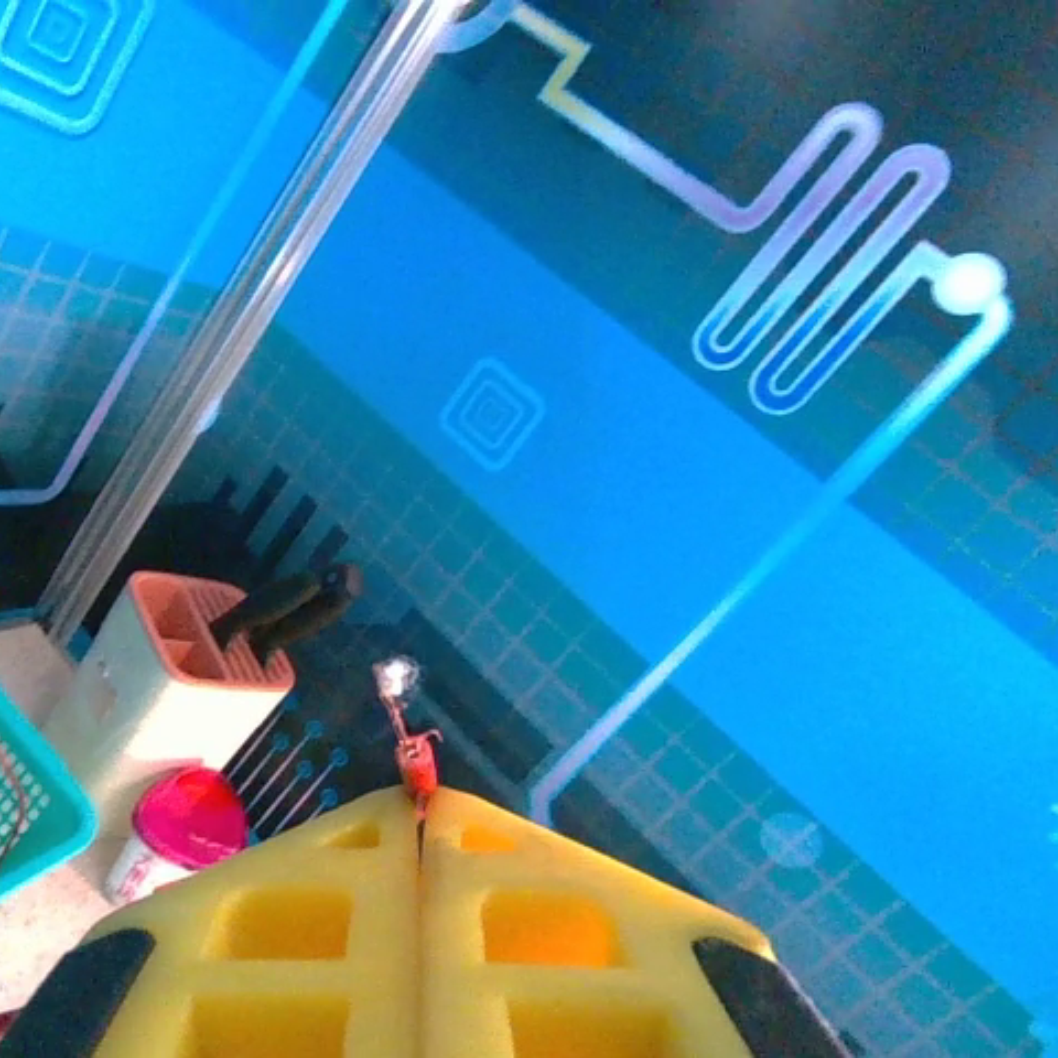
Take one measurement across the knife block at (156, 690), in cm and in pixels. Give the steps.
True span: about 15.4 cm
Opposite edges: (106, 618), (209, 766)
Span in the image = sqrt((209 - 106)^2 + (766 - 618)^2) = 180 px
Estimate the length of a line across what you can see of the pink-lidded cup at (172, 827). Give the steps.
True span: about 9.8 cm
Opposite edges: (122, 852), (237, 796)
Span in the image = sqrt((237 - 122)^2 + (852 - 796)^2) = 128 px
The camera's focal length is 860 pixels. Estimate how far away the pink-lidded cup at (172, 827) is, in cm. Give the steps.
Distance = focal length * true span / span in the image = 860 * 9.8 / 128 = 65.8 cm
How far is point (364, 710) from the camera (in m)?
0.804
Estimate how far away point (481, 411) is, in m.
0.731
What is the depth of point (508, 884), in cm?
7.1
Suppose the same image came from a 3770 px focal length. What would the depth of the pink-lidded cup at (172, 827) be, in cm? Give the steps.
Distance = focal length * true span / span in the image = 3770 * 9.8 / 128 = 288.6 cm
